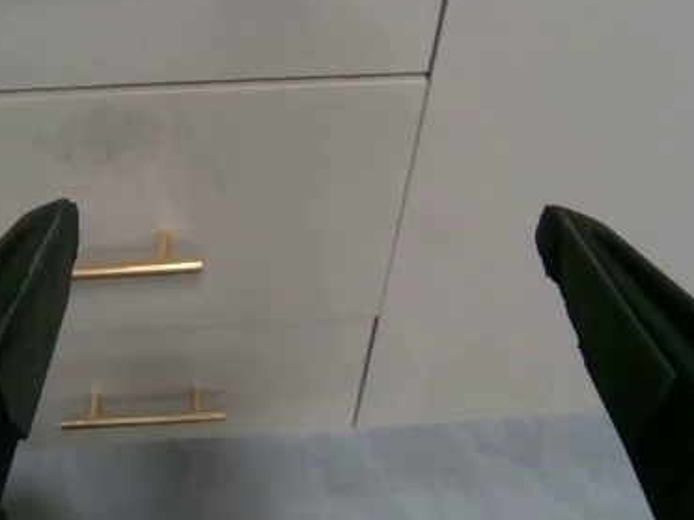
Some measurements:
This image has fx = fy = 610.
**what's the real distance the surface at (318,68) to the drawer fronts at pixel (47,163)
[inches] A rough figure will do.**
It comes to 7 inches.

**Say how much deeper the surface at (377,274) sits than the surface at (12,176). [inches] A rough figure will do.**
Around 6 inches, I think.

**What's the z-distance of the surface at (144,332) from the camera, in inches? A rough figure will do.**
Maybe 20 inches.

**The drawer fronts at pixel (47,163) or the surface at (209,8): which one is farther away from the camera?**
the drawer fronts at pixel (47,163)

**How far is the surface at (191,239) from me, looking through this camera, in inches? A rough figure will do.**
It's about 16 inches away.

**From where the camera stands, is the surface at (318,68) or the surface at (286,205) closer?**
The surface at (318,68) is nearer the lens.

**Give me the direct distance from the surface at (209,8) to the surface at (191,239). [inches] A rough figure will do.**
Roughly 7 inches.

